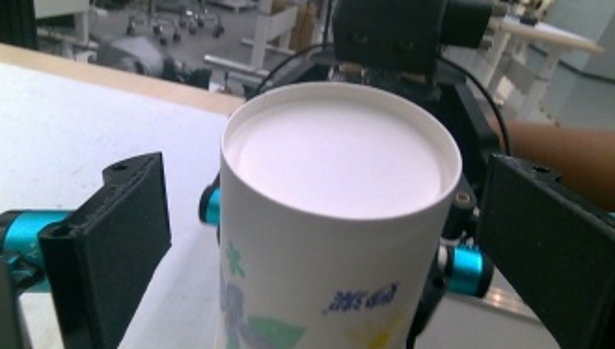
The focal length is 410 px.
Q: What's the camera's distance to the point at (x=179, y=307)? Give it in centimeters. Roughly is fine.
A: The camera is 23 centimeters from the point at (x=179, y=307).
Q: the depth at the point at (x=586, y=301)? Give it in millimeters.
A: Somewhere near 66 millimeters.
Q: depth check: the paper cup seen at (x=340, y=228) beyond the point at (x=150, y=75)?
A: no
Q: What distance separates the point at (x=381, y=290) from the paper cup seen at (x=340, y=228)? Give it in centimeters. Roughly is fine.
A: Estimated: 3 centimeters.
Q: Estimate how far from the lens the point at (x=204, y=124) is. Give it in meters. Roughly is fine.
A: The depth is 0.44 meters.
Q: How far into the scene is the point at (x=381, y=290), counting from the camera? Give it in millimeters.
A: Its depth is about 94 millimeters.
